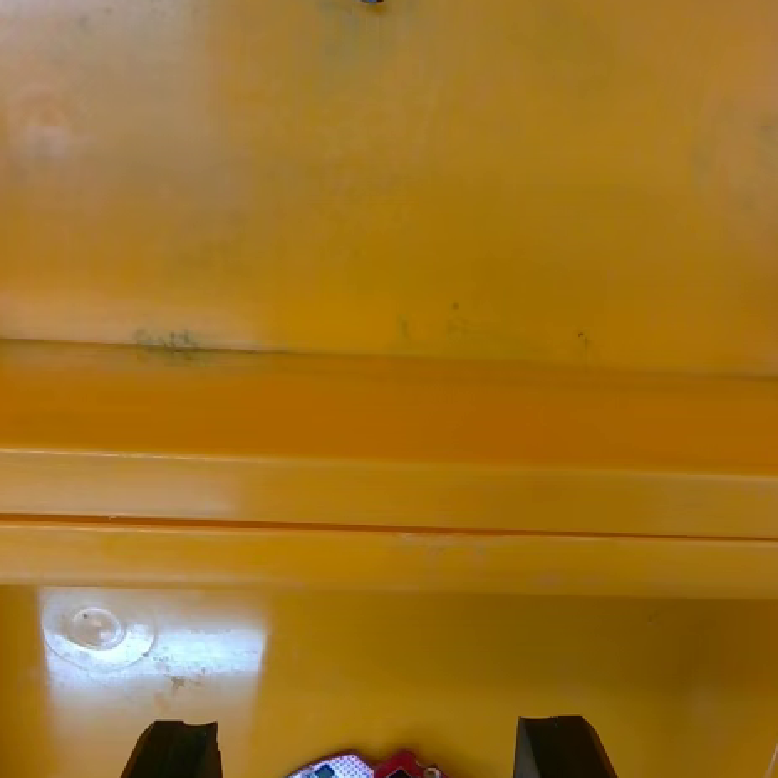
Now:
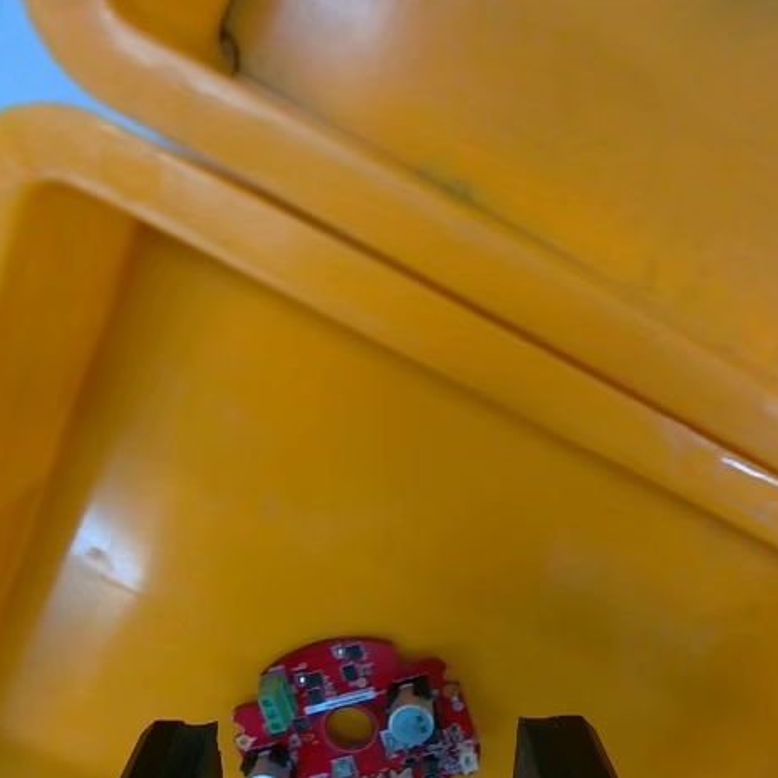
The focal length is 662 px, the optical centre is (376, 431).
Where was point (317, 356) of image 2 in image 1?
hidden
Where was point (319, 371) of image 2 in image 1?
hidden
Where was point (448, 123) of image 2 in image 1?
[136, 290]
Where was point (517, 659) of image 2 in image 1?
[483, 719]
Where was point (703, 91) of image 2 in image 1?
[356, 146]
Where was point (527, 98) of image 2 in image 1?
[193, 234]
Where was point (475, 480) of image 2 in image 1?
[347, 583]
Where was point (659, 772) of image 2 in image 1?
[686, 763]
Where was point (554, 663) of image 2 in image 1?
[521, 708]
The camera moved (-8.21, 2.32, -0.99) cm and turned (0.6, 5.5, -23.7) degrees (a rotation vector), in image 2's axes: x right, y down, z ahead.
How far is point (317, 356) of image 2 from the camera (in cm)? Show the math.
In image 1: hidden, so can't triangulate
Depth by eye ≈ 20.9 cm
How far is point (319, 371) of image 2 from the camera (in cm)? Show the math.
In image 1: hidden, so can't triangulate
Depth by eye ≈ 21.0 cm
